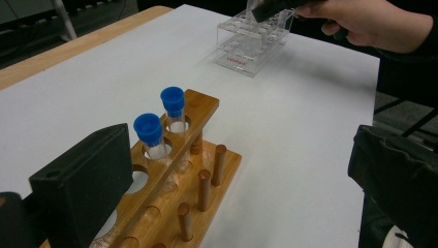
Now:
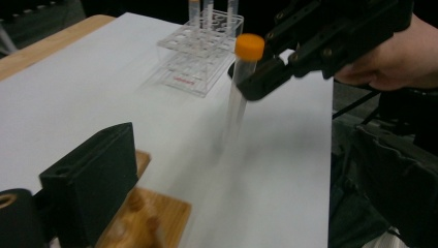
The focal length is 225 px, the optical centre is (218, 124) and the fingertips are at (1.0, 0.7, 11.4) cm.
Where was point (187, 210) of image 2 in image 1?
[238, 159]
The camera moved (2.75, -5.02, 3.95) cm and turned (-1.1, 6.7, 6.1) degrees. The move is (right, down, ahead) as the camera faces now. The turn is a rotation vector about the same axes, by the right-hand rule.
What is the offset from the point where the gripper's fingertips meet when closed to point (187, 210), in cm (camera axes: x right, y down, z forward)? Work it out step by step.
Same point in image 1: (238, 159)
Lens distortion: small
Corrected for the turn = (238, 159) rotated by (1.1, -6.7, -6.1) degrees = (215, 154)
Parallax in y = 154 - 210 = -56 px
Pixels from centre = 154 - 124 = 30 px
Depth = (focal length · move down - pixels from centre · move ahead) / parallax = (225 · (-5.02) - 30 · 3.95) / (-56) = (-1129.5 - 118.5) / (-56) = -1248 / (-56) = 22.3 cm
Right of the camera = (x - centre x) · depth / focal length = (187 - 218) · 22.3 / 225 = -3.1 cm
Down from the camera = (y - centre y) · depth / focal length = (210 - 124) · 22.3 / 225 = 8.5 cm
Offset = (right, down, depth) - fingertips = (-3.1, 8.5, 22.3) - (1.0, 0.7, 11.4) = (-4.1, 7.8, 10.9) cm
Between the fingers? no
